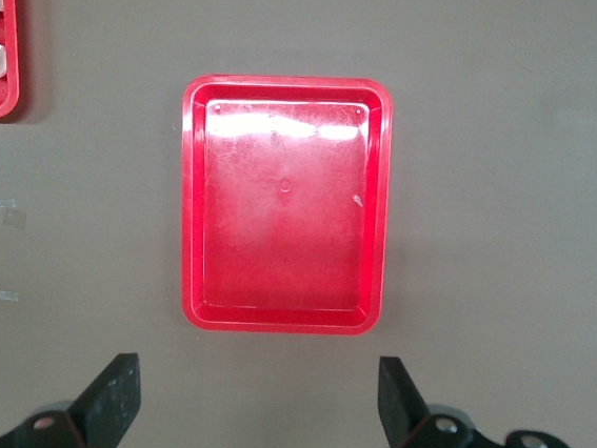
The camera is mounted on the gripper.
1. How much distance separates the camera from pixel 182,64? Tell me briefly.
Roughly 532 mm.
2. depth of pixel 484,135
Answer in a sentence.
I'd estimate 547 mm.
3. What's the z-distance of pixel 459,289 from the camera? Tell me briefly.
Roughly 574 mm.
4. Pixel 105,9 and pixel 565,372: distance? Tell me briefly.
About 811 mm, straight-line.
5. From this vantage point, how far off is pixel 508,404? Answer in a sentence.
The camera is 596 mm from pixel 508,404.
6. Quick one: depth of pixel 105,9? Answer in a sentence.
That's 522 mm.
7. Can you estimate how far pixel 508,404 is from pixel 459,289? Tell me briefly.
189 mm
